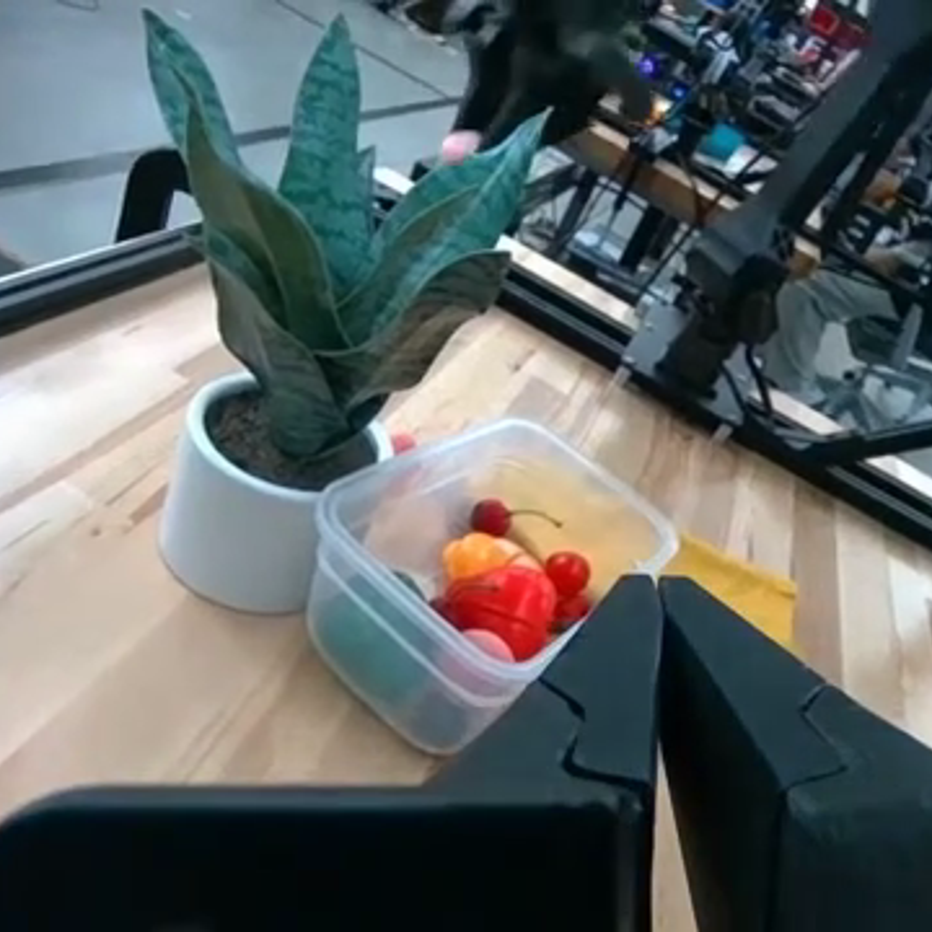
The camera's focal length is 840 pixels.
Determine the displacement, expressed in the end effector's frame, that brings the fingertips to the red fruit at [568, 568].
left by 25 mm; down by 151 mm; forward by 320 mm
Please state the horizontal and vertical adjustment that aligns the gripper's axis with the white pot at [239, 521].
left by 164 mm; down by 88 mm
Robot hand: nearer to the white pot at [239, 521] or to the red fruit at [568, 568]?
white pot
